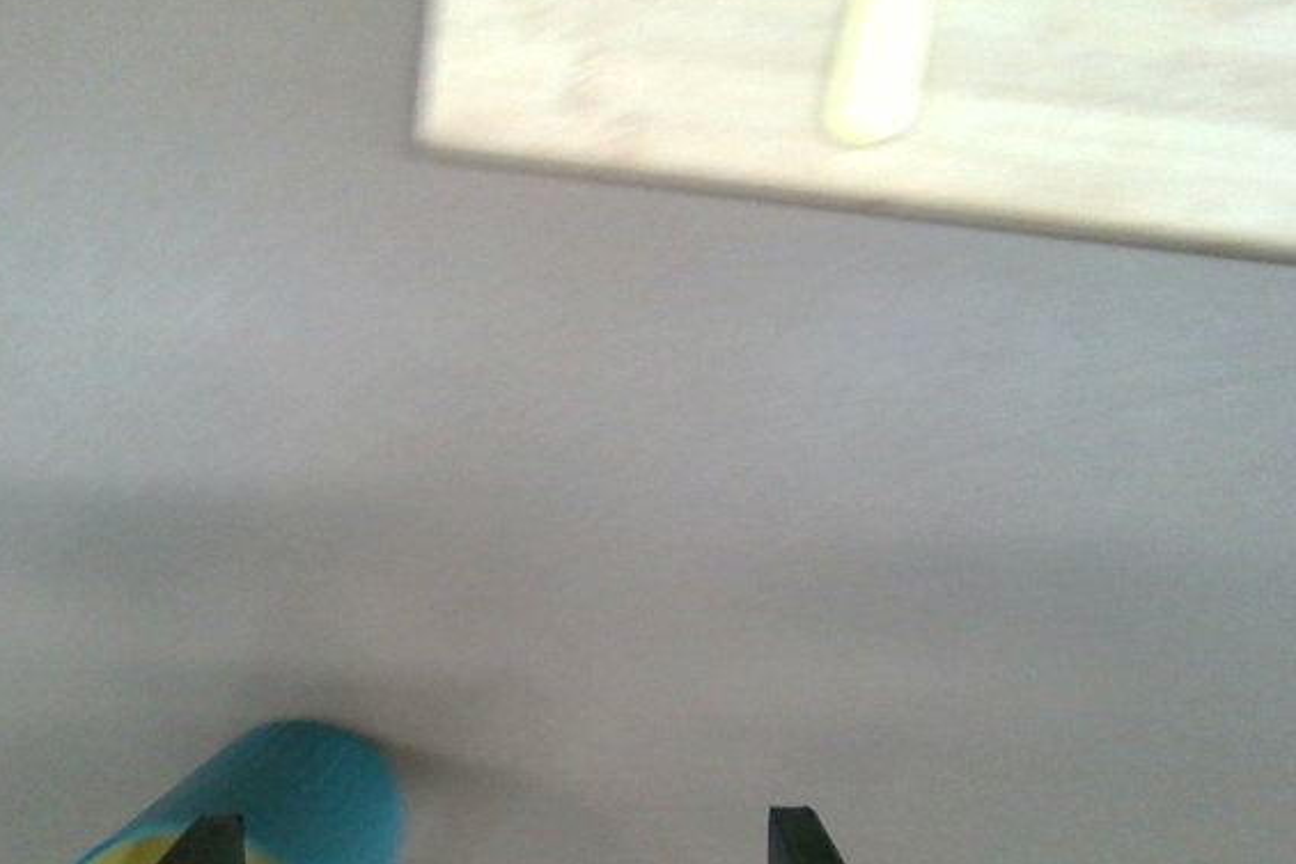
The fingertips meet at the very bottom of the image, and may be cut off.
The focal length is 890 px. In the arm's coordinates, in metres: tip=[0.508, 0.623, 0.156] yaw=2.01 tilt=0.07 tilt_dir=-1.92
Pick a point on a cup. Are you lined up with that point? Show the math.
Cup: pixel (315, 796)
Going straight down, the gripper lands at: (556, 643)
Gap right in the image ≈ -0.075 m
Gap up in the image ≈ -0.039 m
Image right, in the arm's axes = (cos(yaw), sin(yaw)) = (cos(2.01), sin(2.01)) = (-0.425, 0.905)
Image up, in the arm's axes = (-sin(yaw), cos(yaw)) = (-0.905, -0.425)
Move = gap right · image right + gap up · image up = -0.075 · (-0.425, 0.905) + (-0.039) · (-0.905, -0.425) = (0.067, -0.051) m
Goal = tip + move = (0.508, 0.623) + (0.067, -0.051) = (0.575, 0.572) m
Distance to move = √(0.067² + (-0.051)²) = 0.084 m
Lined up (within 0.02 m)? 0.084 ≥ 0.02, so no
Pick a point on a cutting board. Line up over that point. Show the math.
Cutting board: pixel (1109, 88)
Going straight down, the gripper lands at: (556, 643)
Gap right in the image ≈ 0.186 m
Gap up in the image ≈ 0.188 m
Image right, in the arm's axes = (cos(yaw), sin(yaw)) = (cos(2.01), sin(2.01)) = (-0.425, 0.905)
Image up, in the arm's axes = (-sin(yaw), cos(yaw)) = (-0.905, -0.425)
Move = gap right · image right + gap up · image up = 0.186 · (-0.425, 0.905) + 0.188 · (-0.905, -0.425) = (-0.249, 0.088) m
Goal = tip + move = (0.508, 0.623) + (-0.249, 0.088) = (0.259, 0.711) m
Distance to move = √((-0.249)² + 0.088²) = 0.264 m
Lined up before the move (within 0.02 m)? 0.264 ≥ 0.02, so no
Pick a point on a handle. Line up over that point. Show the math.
Handle: pixel (875, 85)
Going straight down, the gripper lands at: (556, 643)
Gap right in the image ≈ 0.106 m
Gap up in the image ≈ 0.186 m
Image right, in the arm's axes = (cos(yaw), sin(yaw)) = (cos(2.01), sin(2.01)) = (-0.425, 0.905)
Image up, in the arm's axes = (-sin(yaw), cos(yaw)) = (-0.905, -0.425)
Move = gap right · image right + gap up · image up = 0.106 · (-0.425, 0.905) + 0.186 · (-0.905, -0.425) = (-0.213, 0.017) m
Goal = tip + move = (0.508, 0.623) + (-0.213, 0.017) = (0.295, 0.640) m
Distance to move = √((-0.213)² + 0.017²) = 0.214 m
Lined up before the move (within 0.02 m)? 0.214 ≥ 0.02, so no
